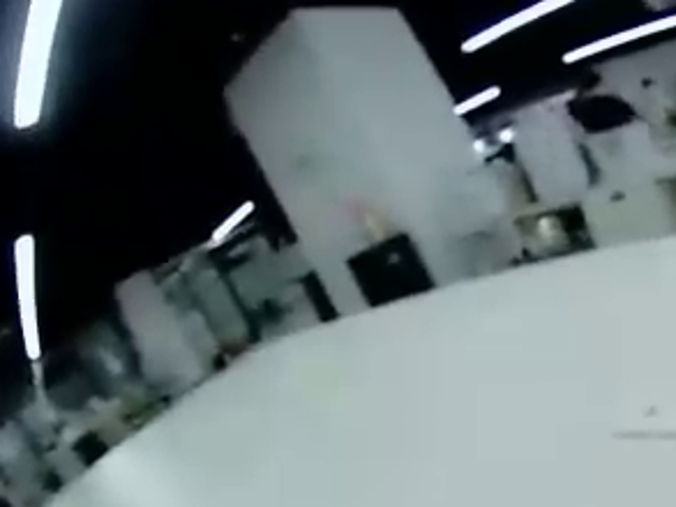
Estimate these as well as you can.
The camera is separated from the spot at [367, 303] by 2.85 meters.
Along the camera's viewing axis, the spot at [347, 102] is 2.76 meters out.
Judging by eye, the spot at [580, 376] is 0.40 meters from the camera.
The distance from the camera to the spot at [439, 231] comes out to 2.74 meters.
